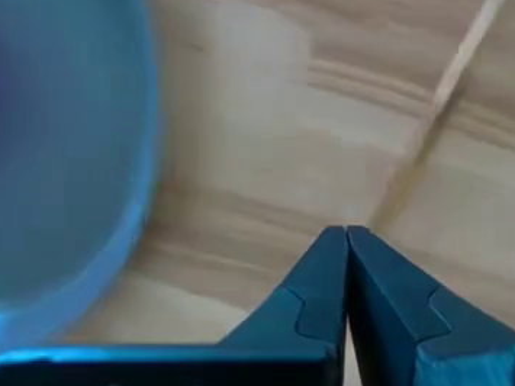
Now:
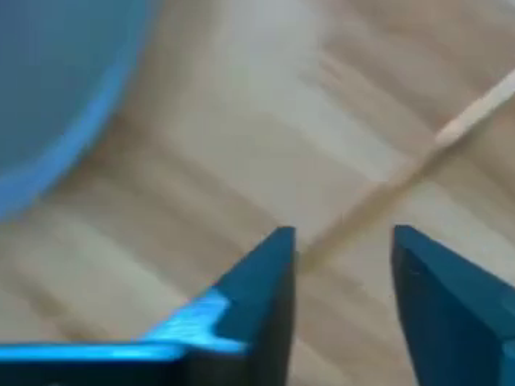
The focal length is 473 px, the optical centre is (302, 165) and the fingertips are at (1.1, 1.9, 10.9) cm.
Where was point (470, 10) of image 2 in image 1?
out of view
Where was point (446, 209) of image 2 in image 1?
[473, 151]
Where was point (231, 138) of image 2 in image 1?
[266, 163]
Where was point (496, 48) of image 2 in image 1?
out of view
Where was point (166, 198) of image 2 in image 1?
[228, 236]
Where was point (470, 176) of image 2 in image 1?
[479, 114]
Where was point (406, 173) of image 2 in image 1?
[421, 138]
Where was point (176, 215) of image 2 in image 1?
[241, 248]
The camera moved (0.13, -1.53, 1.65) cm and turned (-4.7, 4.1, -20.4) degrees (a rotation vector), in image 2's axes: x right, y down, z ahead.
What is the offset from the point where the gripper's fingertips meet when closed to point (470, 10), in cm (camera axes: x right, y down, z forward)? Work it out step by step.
In image 1: out of view, so can't triangulate
Depth by eye ~ 15.8 cm
Right of the camera = (x - centre x) * depth / focal length = (470 - 302) * 15.8 / 473 = 5.6 cm
Down from the camera = (y - centre y) * depth / focal length = (10 - 165) * 15.8 / 473 = -5.2 cm
Offset = (right, down, depth) - fingertips = (5.6, -5.2, 15.8) - (1.1, 1.9, 10.9) = (4.5, -7.1, 4.9) cm
If I closed now, would that point be between the fingertips? no
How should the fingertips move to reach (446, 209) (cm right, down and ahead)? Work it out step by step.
In image 1: (473, 151)
Lens distortion: small
Corrected for the turn = (473, 151) rotated by (4.7, -4.1, 20.4) degrees = (437, 167)
Shift in y = 167 - 209 = -42 px
Pixels from centre = 167 - 165 = 2 px
Depth = (focal length * move down - pixels from centre * move ahead) / shift = (473 * (-1.53) - 2 * 1.65) / (-42) = (-723.69 - 3.3) / (-42) = -726.99 / (-42) = 17.3 cm
Right of the camera = (x - centre x) * depth / focal length = (446 - 302) * 17.3 / 473 = 5.3 cm
Down from the camera = (y - centre y) * depth / focal length = (209 - 165) * 17.3 / 473 = 1.6 cm
Offset = (right, down, depth) - fingertips = (5.3, 1.6, 17.3) - (1.1, 1.9, 10.9) = (4.2, -0.3, 6.4) cm
If I closed now, would that point be between the fingertips? no
